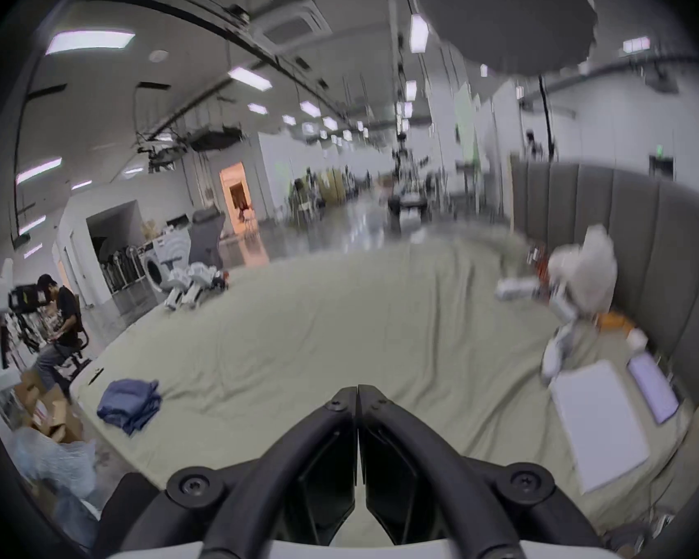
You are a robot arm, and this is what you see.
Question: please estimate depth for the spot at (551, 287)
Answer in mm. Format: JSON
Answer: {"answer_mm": 487}

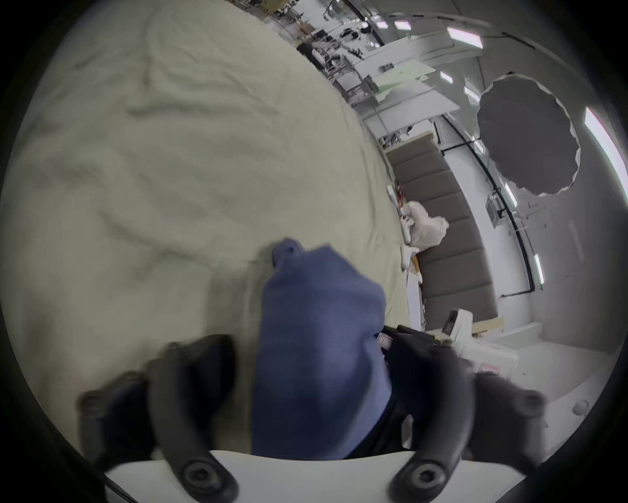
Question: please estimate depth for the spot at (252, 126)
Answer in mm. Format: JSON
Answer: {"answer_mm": 159}

